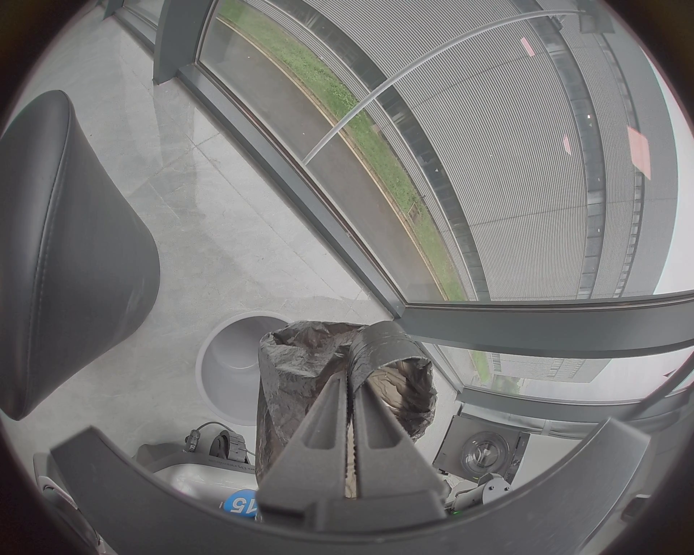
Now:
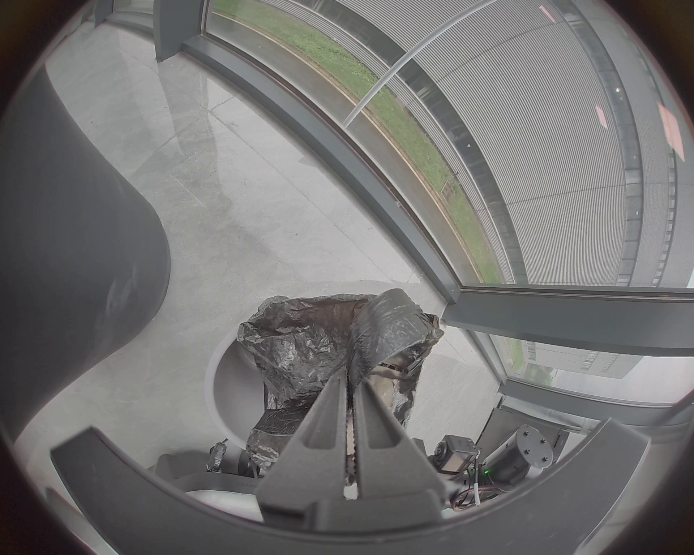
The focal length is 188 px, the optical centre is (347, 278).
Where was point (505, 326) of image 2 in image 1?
[440, 337]
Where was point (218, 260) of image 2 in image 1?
[199, 276]
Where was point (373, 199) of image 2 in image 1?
[327, 231]
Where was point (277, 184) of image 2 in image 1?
[249, 217]
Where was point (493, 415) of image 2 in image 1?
[453, 422]
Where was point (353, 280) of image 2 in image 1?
[308, 297]
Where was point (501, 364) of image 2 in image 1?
[455, 373]
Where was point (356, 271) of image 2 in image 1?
[311, 289]
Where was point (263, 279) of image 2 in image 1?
[235, 294]
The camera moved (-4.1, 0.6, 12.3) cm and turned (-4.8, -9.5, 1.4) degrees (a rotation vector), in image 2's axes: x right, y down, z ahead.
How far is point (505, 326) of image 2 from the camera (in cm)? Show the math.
In image 1: (440, 337)
Lens distortion: too large to triangulate
Depth by eye: about 49.3 cm
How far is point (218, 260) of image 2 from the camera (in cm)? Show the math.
In image 1: (199, 276)
Lens distortion: too large to triangulate
Depth by eye: about 35.5 cm
